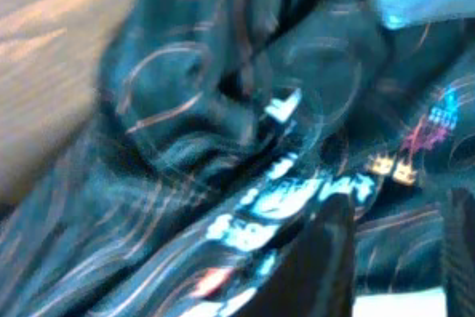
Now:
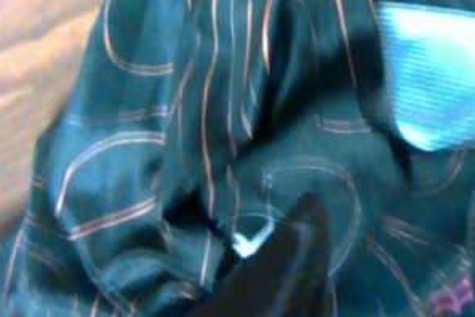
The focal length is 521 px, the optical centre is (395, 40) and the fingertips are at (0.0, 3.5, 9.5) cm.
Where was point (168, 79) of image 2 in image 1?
out of view
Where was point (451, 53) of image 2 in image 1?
out of view
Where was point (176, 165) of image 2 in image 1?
[218, 60]
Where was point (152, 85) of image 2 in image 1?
[191, 6]
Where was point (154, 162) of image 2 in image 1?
[196, 66]
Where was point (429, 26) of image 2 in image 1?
out of view
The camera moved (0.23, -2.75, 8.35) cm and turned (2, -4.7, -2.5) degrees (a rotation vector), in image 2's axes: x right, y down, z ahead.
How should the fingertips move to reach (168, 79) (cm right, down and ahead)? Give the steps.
Same point in image 1: out of view, so can't triangulate
Estimated depth ≈ 22.3 cm
Right of the camera = (x − centre x) × depth ÷ focal length = (168 − 395) × 22.3 ÷ 521 = -9.7 cm
Down from the camera = (y − centre y) × depth ÷ focal length = (79 − 40) × 22.3 ÷ 521 = 1.7 cm
Offset = (right, down, depth) − fingertips = (-9.7, 1.7, 22.3) − (0.0, 3.5, 9.5) = (-9.7, -1.8, 12.8) cm
Would closing now pinch that exact spot? no
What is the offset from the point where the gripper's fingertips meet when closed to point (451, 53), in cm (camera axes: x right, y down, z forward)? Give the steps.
Same point in image 1: out of view, so can't triangulate
Estimated depth ≈ 20.2 cm
Right of the camera = (x − centre x) × depth ÷ focal length = (451 − 395) × 20.2 ÷ 521 = 2.2 cm
Down from the camera = (y − centre y) × depth ÷ focal length = (53 − 40) × 20.2 ÷ 521 = 0.5 cm
Offset = (right, down, depth) − fingertips = (2.2, 0.5, 20.2) − (0.0, 3.5, 9.5) = (2.2, -3.0, 10.7) cm
Would closing now pinch that exact spot? no
